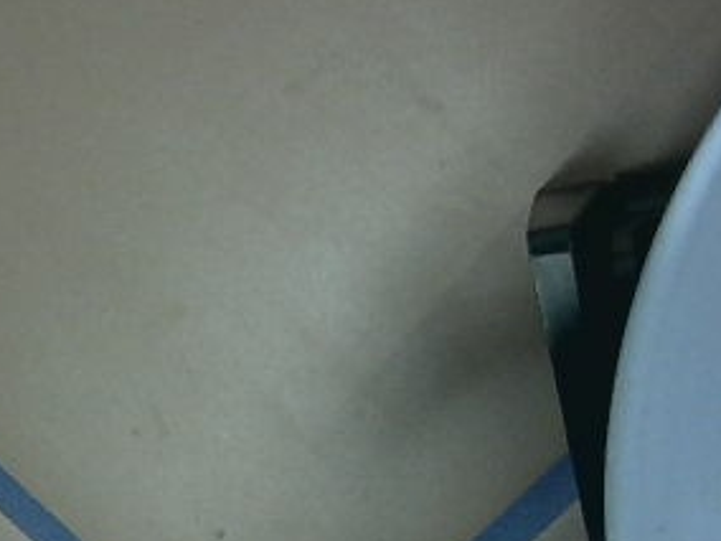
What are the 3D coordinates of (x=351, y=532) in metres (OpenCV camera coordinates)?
(-0.002, 0.064, 0.285)

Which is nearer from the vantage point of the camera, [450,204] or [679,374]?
[679,374]

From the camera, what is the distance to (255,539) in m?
0.289

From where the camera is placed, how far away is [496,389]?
27.3 centimetres

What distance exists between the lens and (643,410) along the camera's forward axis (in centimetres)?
18.4

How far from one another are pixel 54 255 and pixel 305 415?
0.238ft

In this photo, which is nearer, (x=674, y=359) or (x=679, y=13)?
(x=674, y=359)

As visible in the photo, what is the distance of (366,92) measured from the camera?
0.268 m

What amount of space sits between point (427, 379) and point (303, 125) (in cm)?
6.5

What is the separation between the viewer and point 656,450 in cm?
19.4

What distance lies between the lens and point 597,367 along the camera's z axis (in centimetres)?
19.9

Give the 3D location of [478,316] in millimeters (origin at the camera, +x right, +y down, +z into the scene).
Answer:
(27, 11, 271)

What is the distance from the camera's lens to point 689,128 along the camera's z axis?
0.848ft

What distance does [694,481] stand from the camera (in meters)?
0.204

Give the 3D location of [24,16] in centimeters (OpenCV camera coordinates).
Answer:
(-7.8, -5.9, 27.7)

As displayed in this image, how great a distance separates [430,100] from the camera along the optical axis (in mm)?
266

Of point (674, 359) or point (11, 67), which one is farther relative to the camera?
point (11, 67)

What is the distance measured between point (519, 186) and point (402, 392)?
55 mm

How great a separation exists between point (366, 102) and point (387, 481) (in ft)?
0.293

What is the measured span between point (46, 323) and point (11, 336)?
0.40 inches

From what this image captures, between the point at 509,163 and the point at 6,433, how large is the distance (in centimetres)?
14.2

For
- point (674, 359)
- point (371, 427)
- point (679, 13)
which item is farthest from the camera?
point (371, 427)

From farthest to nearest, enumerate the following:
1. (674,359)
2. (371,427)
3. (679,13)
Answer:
1. (371,427)
2. (679,13)
3. (674,359)
